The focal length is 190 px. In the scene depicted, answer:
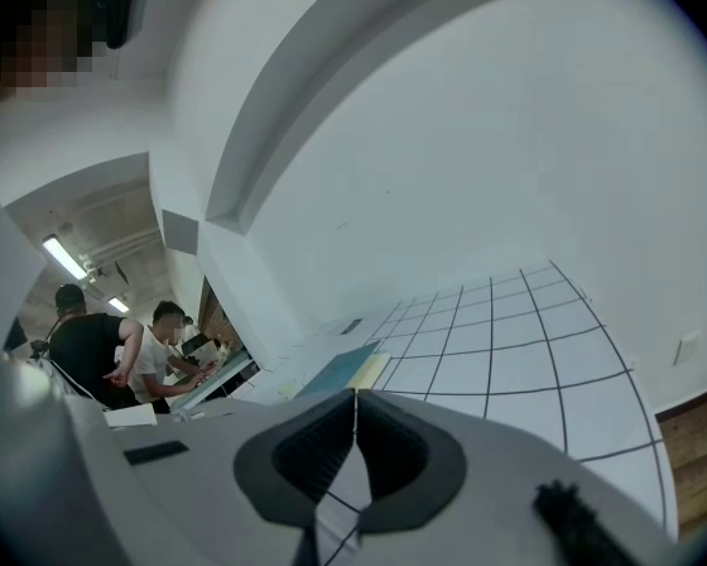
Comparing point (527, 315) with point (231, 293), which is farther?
point (231, 293)

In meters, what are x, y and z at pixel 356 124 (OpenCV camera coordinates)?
(0.006, -0.408, 0.417)

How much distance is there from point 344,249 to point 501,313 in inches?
18.14

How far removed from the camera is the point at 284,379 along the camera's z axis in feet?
1.406

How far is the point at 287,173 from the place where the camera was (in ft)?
1.984

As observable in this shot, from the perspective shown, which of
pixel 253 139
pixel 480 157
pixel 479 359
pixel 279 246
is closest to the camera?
pixel 479 359

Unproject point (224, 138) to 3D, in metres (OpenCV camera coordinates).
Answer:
(-0.430, -0.485, 0.487)

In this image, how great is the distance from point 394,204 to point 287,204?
0.414m

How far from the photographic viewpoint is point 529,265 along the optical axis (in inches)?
12.43

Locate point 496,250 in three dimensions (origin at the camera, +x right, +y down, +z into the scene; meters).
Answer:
(0.313, -0.074, 0.357)

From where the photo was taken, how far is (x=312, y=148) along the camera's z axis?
51.4cm

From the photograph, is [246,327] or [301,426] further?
[246,327]

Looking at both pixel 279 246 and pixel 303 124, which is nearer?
pixel 303 124

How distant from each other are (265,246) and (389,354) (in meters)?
0.773

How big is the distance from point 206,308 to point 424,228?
2874 millimetres

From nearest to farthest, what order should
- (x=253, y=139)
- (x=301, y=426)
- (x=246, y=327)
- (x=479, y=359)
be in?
(x=301, y=426) < (x=479, y=359) < (x=253, y=139) < (x=246, y=327)

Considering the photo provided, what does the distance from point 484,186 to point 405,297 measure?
0.342 m

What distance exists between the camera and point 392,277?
537mm

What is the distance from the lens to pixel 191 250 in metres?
0.990

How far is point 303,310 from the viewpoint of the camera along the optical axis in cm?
86.7

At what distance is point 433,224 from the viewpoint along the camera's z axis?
1.373 feet

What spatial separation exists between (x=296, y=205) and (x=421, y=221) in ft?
1.430

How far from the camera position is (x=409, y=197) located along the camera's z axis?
426mm
